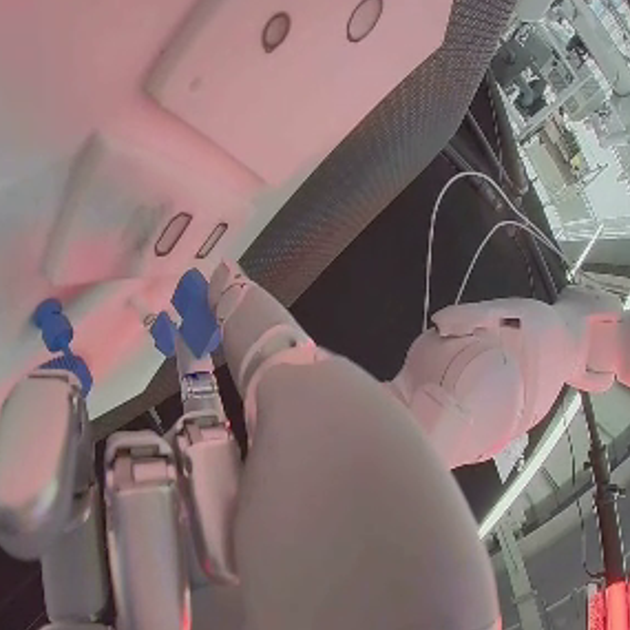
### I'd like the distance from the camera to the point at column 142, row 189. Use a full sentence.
The depth of the point at column 142, row 189 is 10.1 centimetres.

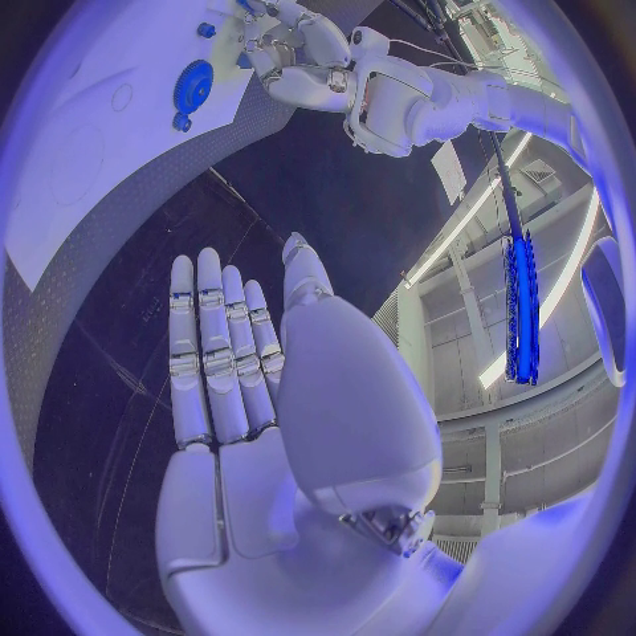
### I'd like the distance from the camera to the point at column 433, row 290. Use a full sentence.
The depth of the point at column 433, row 290 is 260.3 centimetres.

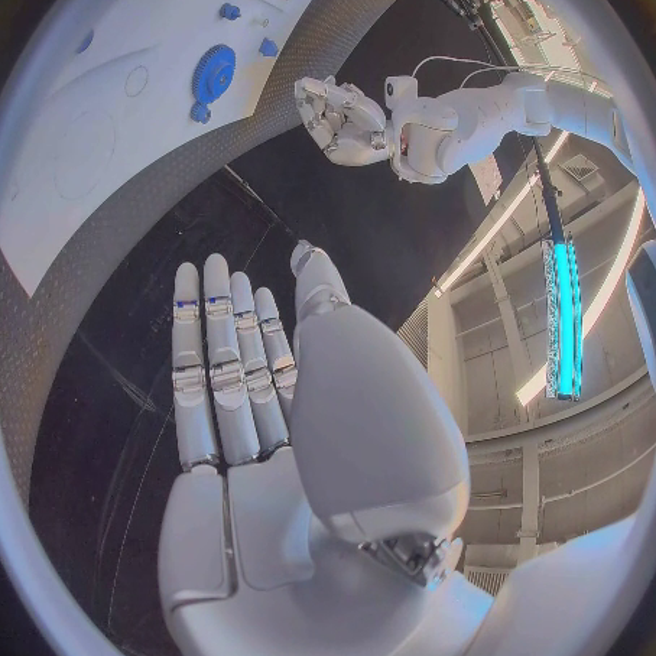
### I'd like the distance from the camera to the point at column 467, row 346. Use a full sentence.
The depth of the point at column 467, row 346 is 243.2 centimetres.

